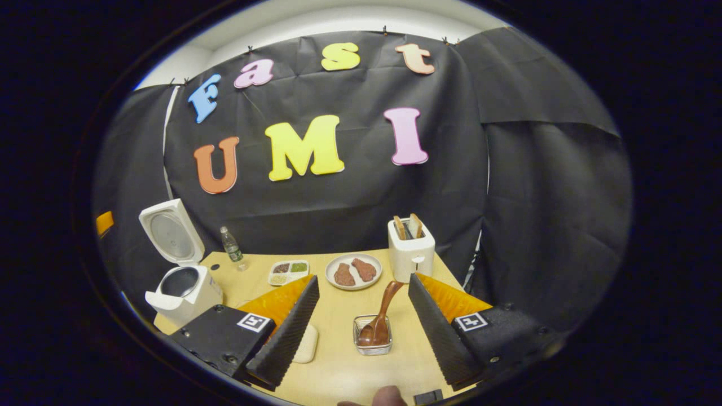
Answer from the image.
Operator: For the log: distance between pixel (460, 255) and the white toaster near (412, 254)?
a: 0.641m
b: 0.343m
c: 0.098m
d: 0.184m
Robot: a
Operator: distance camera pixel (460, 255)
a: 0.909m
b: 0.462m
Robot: a
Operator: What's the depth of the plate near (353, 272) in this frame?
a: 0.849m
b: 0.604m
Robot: b
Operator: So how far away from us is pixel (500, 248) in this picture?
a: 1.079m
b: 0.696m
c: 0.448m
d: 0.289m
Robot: b
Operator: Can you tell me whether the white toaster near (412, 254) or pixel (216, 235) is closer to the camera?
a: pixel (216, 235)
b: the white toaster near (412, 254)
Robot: b
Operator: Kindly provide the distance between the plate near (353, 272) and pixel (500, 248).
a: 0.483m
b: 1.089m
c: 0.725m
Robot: c
